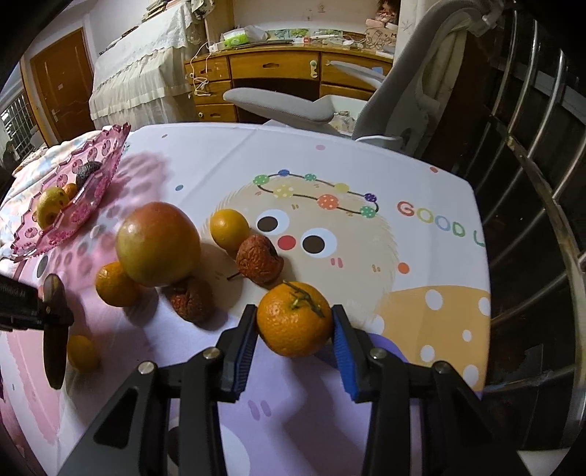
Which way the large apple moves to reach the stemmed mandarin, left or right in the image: right.
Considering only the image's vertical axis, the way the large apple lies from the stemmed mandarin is up.
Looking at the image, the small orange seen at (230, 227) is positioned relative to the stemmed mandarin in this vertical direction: up.
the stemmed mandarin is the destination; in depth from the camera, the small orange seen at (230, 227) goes closer
